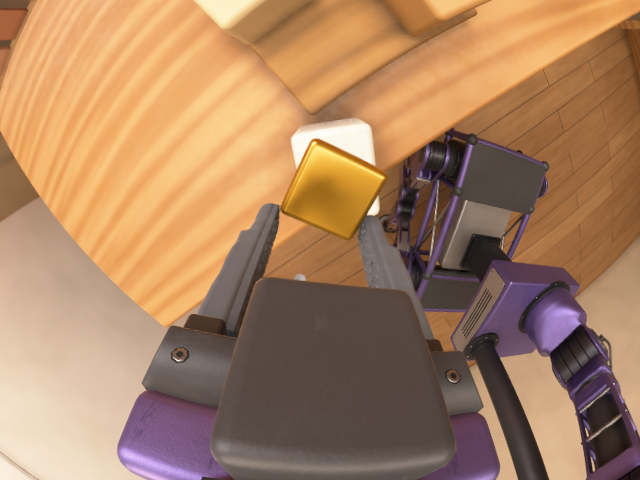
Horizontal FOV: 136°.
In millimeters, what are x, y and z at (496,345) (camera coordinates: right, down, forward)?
(400, 239, 486)

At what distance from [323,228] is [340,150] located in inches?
1.83

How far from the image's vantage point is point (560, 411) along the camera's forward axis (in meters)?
1.100

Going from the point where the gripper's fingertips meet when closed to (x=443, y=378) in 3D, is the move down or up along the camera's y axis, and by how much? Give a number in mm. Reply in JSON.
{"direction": "down", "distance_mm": 46}

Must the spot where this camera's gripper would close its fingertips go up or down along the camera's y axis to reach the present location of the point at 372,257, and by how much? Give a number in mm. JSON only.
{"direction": "down", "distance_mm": 20}

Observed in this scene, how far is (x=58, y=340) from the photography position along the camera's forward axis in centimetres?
64.0

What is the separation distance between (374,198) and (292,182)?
4.7cm

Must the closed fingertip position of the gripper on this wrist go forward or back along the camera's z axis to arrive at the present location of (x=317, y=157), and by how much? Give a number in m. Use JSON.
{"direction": "back", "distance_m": 0.032}

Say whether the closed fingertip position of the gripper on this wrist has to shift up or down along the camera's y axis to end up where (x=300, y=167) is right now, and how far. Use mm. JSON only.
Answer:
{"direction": "up", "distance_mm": 27}

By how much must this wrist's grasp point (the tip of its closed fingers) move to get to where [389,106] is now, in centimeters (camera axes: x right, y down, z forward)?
(8.8, -15.6, 13.5)

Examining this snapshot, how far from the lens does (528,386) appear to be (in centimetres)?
144.3

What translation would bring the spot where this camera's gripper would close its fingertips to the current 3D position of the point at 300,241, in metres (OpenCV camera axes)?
(-0.096, 0.019, 1.161)

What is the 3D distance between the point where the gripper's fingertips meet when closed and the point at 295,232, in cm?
23.1

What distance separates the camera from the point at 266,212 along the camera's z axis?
149mm

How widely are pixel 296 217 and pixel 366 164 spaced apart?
0.050 m

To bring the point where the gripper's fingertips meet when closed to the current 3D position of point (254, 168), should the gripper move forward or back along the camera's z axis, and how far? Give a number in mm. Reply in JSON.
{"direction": "forward", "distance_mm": 179}

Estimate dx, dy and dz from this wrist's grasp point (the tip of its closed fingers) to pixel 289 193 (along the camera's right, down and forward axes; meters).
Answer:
(-0.017, -0.014, -0.021)

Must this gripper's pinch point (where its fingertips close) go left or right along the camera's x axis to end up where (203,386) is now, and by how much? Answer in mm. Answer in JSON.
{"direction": "left", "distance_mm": 25}

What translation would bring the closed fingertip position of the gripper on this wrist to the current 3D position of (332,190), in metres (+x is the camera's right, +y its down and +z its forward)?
(0.007, -0.015, -0.022)

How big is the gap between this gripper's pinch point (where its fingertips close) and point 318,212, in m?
0.016
